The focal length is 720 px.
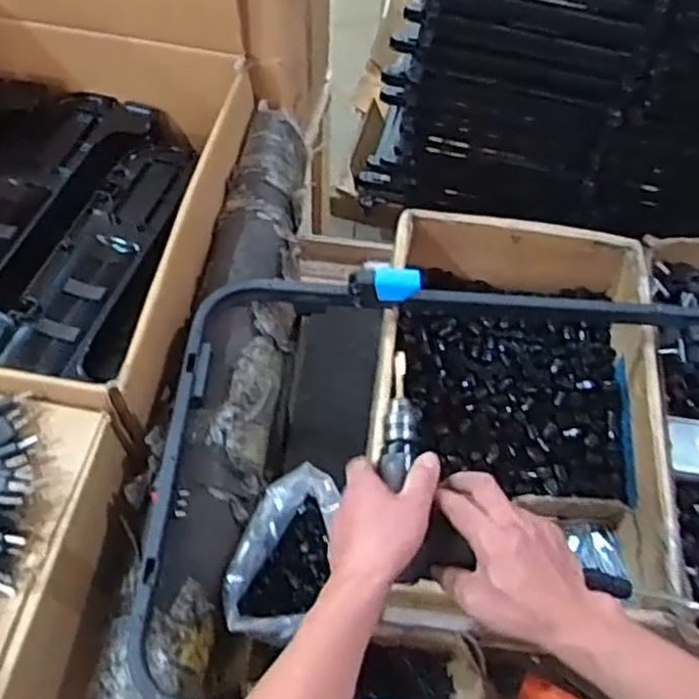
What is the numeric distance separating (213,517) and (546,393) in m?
0.51

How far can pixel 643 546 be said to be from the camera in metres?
0.84

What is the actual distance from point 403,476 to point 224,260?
0.43 metres

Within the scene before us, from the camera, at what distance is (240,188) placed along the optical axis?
3.323 feet

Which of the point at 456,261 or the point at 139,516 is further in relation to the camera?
the point at 456,261

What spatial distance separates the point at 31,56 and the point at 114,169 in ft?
0.89

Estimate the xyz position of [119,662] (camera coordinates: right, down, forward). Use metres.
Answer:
(-0.222, 0.302, 0.703)

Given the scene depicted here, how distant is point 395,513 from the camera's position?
0.61 meters

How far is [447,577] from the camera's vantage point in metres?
0.65

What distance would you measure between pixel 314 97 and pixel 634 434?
863mm

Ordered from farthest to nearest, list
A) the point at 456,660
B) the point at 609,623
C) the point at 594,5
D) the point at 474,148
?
the point at 474,148, the point at 594,5, the point at 456,660, the point at 609,623

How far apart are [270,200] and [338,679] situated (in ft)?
2.23

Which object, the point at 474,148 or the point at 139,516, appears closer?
the point at 139,516

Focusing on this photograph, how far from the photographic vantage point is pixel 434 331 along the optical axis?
1070mm

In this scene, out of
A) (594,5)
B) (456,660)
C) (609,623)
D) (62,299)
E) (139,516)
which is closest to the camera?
(609,623)

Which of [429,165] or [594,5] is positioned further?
[429,165]

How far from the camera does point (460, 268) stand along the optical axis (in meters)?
1.09

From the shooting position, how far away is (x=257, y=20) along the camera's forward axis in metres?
1.03

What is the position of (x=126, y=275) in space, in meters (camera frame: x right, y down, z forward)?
(-0.308, -0.103, 0.998)

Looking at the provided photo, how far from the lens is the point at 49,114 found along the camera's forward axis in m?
1.12

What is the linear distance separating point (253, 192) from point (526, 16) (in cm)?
89.9

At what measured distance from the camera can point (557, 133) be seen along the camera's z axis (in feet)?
6.16

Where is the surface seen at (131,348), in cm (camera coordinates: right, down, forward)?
(-23.8, -0.1, 79.1)
